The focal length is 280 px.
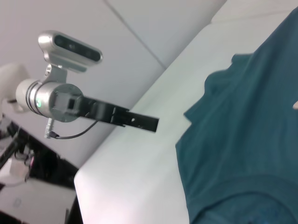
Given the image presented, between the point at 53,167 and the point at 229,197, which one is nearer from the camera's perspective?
the point at 229,197

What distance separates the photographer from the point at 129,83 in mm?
865

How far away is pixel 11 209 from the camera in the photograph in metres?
1.787

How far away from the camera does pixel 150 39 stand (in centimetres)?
84.6

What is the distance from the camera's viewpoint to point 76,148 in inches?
34.62

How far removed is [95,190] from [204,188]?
1.127ft

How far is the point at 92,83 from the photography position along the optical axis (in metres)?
0.836

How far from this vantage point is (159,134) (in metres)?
0.618

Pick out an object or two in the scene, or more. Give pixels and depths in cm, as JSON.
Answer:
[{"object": "shirt", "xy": [246, 116], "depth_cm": 44.0}]

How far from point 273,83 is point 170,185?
233 mm

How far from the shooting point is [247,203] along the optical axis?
34.5 cm

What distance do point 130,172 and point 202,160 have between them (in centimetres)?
20.9

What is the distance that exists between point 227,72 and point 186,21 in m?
0.361

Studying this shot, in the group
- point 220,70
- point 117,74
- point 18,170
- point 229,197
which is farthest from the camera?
point 18,170

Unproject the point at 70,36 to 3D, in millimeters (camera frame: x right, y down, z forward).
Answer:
(-223, -211, 785)

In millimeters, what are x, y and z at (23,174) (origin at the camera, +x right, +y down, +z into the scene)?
(-787, 373, 1743)

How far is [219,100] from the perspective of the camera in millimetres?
516

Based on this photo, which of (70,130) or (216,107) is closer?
(216,107)
